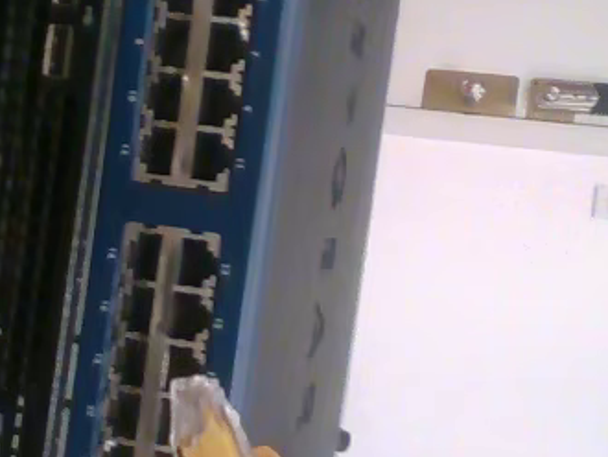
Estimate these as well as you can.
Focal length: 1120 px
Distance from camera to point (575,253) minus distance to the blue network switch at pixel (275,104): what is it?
2.83 metres
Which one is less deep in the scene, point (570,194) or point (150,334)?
point (150,334)
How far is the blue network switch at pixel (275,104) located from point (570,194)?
2.99 metres
